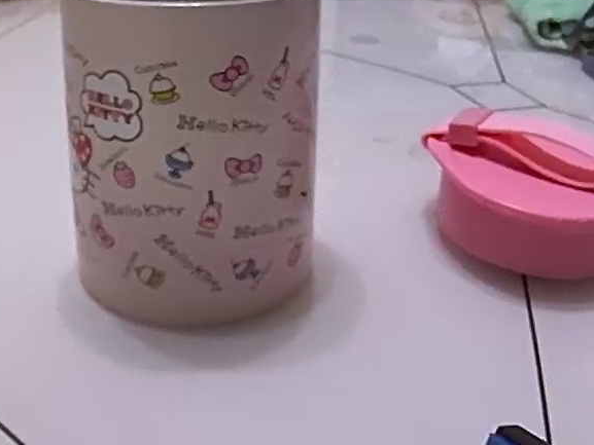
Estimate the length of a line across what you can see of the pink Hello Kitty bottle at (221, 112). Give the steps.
Actual span ≈ 7.9 cm
Edge pixels: (66, 112), (317, 112)
Span in the image = 317 - 66 = 251 px
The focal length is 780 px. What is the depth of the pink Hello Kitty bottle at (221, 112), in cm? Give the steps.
Distance = focal length * actual span / span in the image = 780 * 7.9 / 251 = 24.5 cm
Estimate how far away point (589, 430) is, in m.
0.216
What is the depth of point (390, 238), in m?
0.312
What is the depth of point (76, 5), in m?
0.216
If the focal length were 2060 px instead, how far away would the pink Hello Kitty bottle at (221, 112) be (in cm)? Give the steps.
Distance = focal length * actual span / span in the image = 2060 * 7.9 / 251 = 64.8 cm
